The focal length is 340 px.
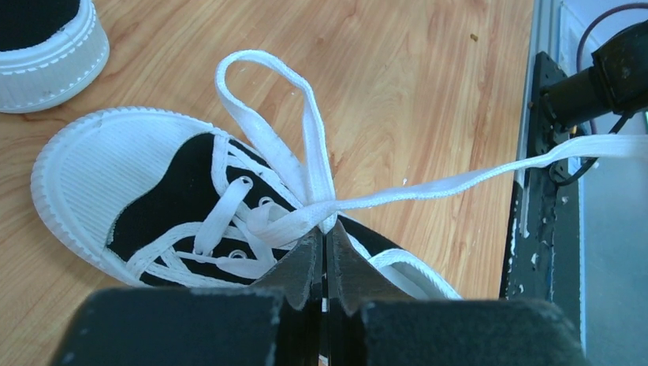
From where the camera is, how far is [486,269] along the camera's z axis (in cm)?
31.7

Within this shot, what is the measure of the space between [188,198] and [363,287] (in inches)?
4.54

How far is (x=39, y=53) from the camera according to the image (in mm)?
147

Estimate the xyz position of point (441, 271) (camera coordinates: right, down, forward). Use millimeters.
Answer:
(101, 76, 288)

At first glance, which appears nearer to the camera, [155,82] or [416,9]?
[155,82]

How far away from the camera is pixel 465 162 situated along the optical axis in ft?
1.13

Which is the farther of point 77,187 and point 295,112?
point 295,112

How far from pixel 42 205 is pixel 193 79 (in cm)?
11.9

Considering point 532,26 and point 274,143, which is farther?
point 532,26

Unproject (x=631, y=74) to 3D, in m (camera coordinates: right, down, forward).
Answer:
(0.326, -0.115, 0.353)

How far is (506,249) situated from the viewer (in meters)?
0.34

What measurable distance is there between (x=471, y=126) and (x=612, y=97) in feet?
0.56

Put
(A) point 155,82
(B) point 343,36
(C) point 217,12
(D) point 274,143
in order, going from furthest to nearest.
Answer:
1. (B) point 343,36
2. (C) point 217,12
3. (A) point 155,82
4. (D) point 274,143

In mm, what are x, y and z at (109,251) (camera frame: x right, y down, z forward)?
(-93, 30, 148)

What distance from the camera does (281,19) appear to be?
0.915 feet

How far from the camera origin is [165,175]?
164 mm

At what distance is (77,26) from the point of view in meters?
0.16

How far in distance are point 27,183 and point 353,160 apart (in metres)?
0.20

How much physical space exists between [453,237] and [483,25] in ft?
1.02

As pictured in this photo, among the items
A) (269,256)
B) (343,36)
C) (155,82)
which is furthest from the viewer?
(343,36)

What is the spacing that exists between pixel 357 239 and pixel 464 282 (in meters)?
0.17

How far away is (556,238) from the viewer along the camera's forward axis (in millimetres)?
385

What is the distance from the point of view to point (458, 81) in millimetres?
381
